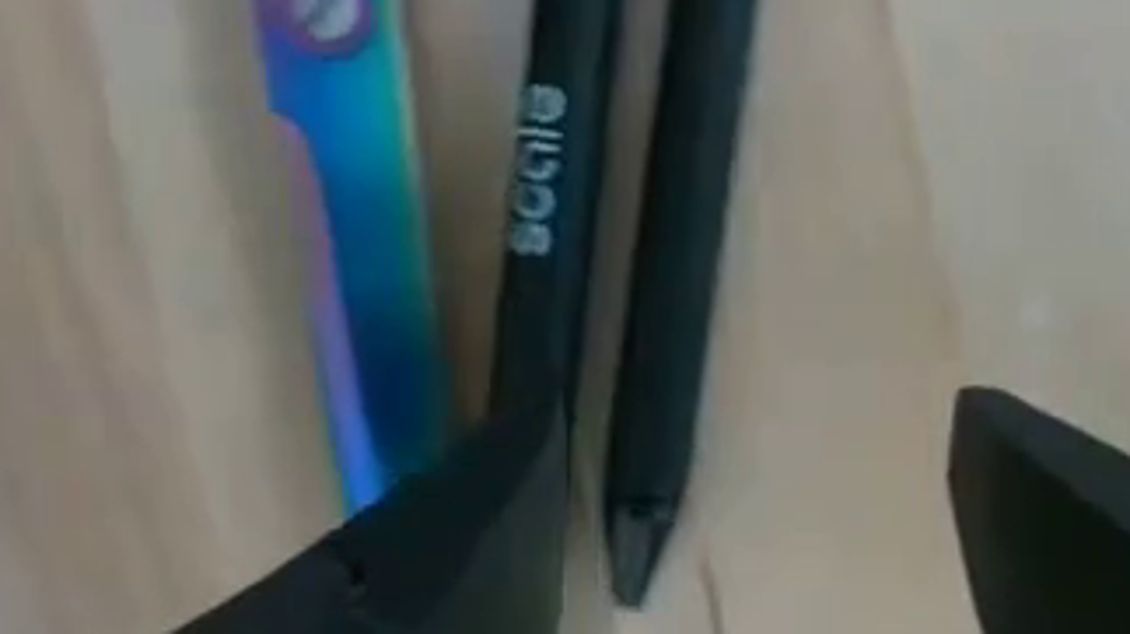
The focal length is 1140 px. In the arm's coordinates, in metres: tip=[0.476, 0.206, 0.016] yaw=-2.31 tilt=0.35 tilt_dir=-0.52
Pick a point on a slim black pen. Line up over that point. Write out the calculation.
Slim black pen: pixel (666, 267)
Spot straight below the gripper: (776, 414)
Gap right in the image ≈ -0.012 m
Gap up in the image ≈ 0.016 m
Image right, in the arm's axes = (cos(yaw), sin(yaw)) = (cos(-2.31), sin(-2.31)) = (-0.674, -0.739)
Image up, in the arm's axes = (-sin(yaw), cos(yaw)) = (0.739, -0.674)
Move = gap right * image right + gap up * image up = -0.012 * (-0.674, -0.739) + 0.016 * (0.739, -0.674) = (0.020, -0.002) m
Target = tip + move = (0.476, 0.206) + (0.020, -0.002) = (0.496, 0.204) m
Length of the move = sqrt(0.020^2 + (-0.002)^2) = 0.02010 m
Lined up before the move (within 0.02 m)? 0.02010 >= 0.02, so no
